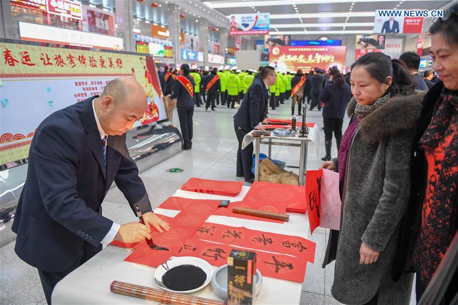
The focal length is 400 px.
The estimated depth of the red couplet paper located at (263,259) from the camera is 1.67 metres.
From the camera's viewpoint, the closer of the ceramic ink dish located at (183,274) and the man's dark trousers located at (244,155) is the ceramic ink dish.
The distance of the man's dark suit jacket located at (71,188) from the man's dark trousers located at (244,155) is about 3.44 metres.
